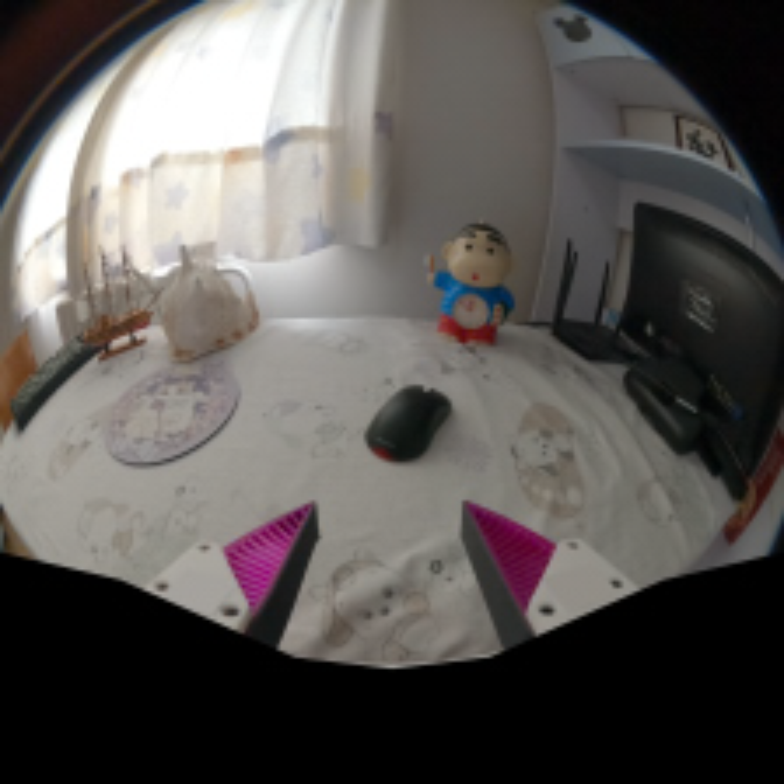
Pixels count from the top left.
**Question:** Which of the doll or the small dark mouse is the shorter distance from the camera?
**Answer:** the small dark mouse

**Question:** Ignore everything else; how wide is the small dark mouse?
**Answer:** 65 mm

